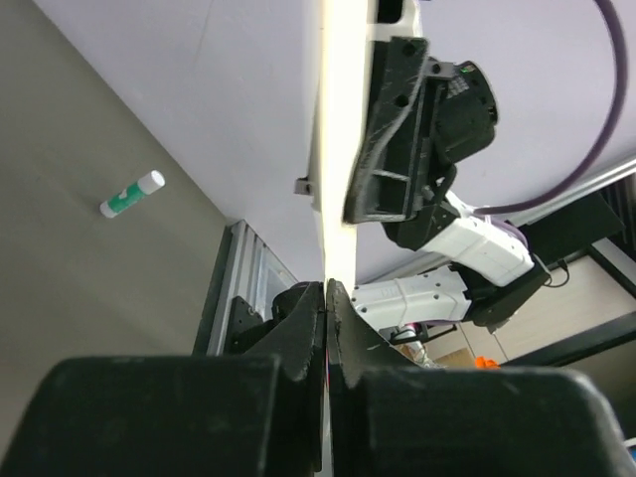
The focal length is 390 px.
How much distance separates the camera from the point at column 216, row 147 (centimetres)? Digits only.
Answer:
69.6
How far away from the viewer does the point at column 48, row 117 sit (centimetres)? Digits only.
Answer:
44.5
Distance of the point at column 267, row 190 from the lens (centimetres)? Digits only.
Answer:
75.7
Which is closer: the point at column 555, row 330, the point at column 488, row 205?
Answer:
point at column 488, row 205
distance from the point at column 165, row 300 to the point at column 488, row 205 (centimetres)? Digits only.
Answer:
64.9
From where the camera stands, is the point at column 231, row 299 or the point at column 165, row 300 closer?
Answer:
point at column 165, row 300
